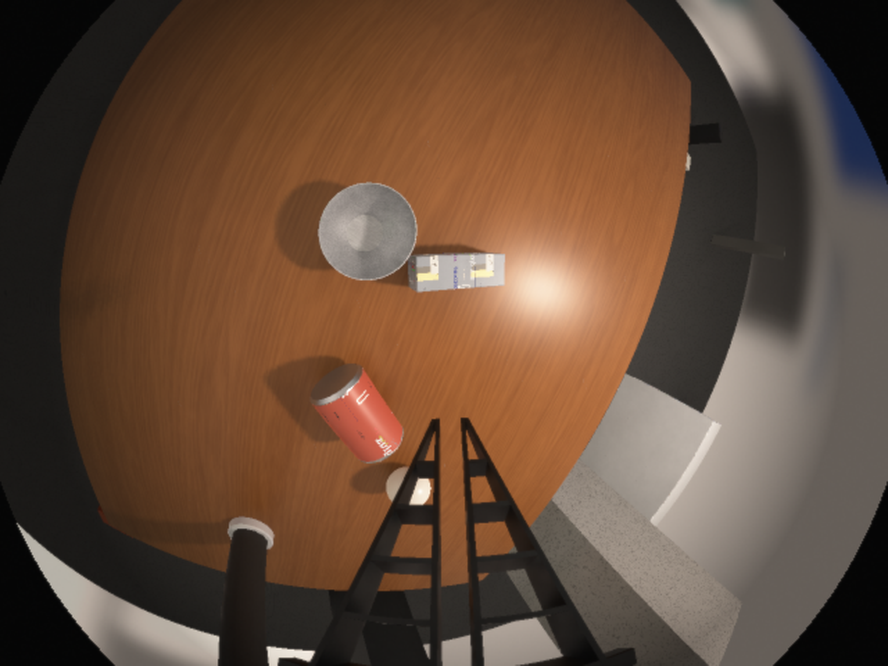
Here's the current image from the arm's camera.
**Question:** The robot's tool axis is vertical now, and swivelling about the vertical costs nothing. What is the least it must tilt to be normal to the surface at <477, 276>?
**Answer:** 0 degrees

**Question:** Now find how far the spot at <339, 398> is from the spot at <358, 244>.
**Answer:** 17 centimetres

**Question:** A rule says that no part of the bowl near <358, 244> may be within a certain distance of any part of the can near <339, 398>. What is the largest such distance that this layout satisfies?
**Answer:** 10 centimetres

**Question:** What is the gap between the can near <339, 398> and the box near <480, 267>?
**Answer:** 11 centimetres

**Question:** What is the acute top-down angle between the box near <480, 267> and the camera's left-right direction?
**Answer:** 1 degree

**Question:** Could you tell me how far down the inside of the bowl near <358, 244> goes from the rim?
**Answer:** 5 centimetres

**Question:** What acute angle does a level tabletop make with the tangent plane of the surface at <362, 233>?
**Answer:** 0 degrees

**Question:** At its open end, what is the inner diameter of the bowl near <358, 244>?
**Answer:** 10 centimetres

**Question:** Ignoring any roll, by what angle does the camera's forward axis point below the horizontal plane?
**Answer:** 64 degrees

